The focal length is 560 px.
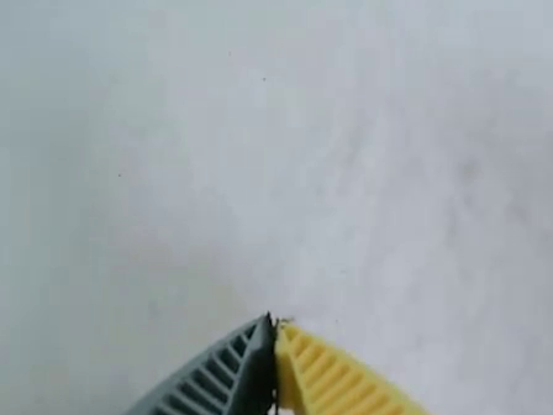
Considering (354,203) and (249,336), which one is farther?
(354,203)

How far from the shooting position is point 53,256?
0.670 feet

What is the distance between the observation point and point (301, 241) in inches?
7.68

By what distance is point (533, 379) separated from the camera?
16.7 cm

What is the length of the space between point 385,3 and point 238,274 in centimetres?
13.0

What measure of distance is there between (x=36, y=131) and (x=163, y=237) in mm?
73

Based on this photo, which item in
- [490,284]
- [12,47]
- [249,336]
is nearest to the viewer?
[249,336]

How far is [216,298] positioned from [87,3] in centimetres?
15.0

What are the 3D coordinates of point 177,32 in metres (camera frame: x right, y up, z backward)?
(-0.042, 0.073, -0.241)

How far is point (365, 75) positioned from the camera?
0.219 metres

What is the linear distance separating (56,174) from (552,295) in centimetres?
18.3

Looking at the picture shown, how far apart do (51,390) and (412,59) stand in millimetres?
177

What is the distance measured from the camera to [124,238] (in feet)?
0.666

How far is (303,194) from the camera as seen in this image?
0.202 metres

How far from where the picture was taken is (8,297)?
0.660 feet

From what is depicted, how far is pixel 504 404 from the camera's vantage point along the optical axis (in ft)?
0.539

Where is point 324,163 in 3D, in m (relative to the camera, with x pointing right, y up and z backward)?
(0.018, 0.016, -0.206)

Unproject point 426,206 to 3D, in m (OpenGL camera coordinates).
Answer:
(0.053, 0.000, -0.195)

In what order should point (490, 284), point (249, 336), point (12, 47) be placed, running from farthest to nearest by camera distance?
point (12, 47), point (490, 284), point (249, 336)

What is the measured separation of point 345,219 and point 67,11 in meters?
0.156

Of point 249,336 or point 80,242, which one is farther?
point 80,242

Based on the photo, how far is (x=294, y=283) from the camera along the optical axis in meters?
0.189

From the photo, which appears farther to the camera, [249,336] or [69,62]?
[69,62]
